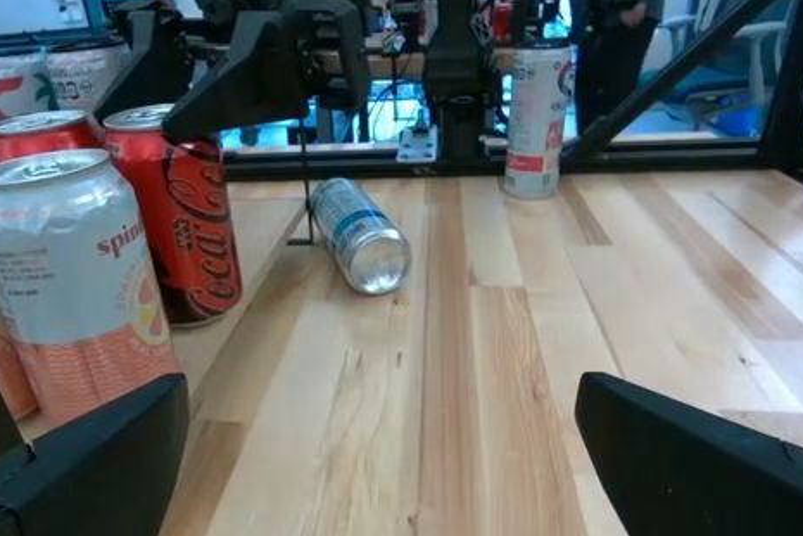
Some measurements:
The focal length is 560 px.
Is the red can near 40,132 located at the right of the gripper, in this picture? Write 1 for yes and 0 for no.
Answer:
0
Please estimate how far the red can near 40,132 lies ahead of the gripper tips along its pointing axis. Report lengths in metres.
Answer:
about 0.213 m
